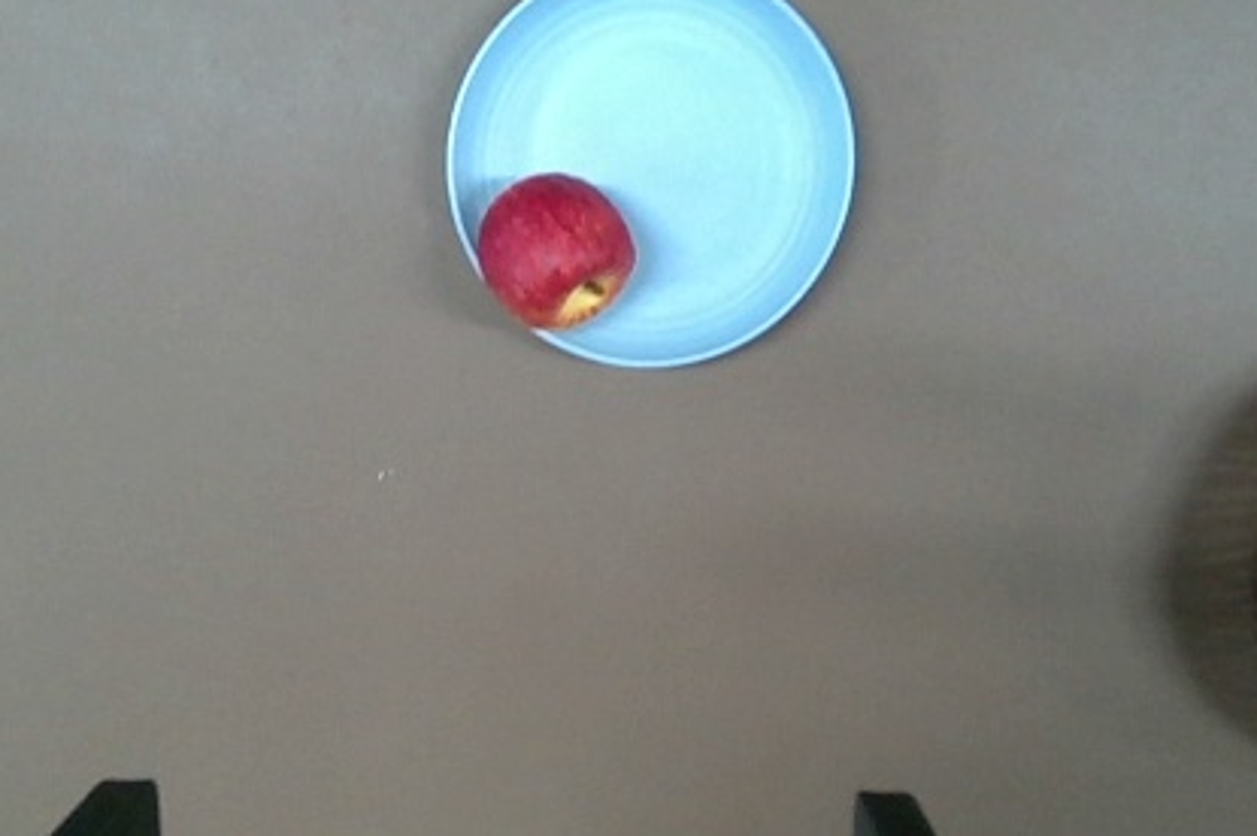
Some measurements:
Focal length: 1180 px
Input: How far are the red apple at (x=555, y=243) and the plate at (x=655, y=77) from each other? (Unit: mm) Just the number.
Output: 113
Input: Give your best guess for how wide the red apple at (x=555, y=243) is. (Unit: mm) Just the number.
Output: 73
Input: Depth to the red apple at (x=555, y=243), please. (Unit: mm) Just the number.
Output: 540
